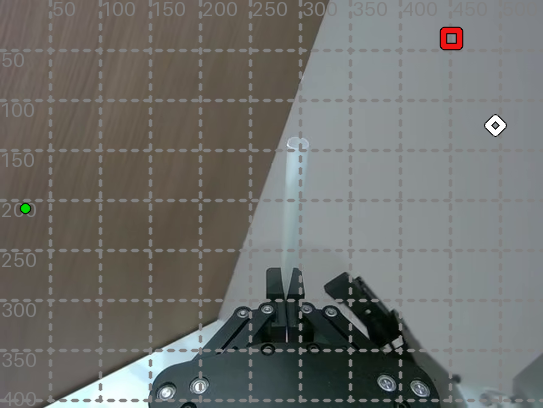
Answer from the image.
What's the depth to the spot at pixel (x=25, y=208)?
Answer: 310 mm
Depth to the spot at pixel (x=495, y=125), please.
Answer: 549 mm
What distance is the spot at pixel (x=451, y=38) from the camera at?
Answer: 569 mm
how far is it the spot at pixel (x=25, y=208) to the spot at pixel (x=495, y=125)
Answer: 663 mm
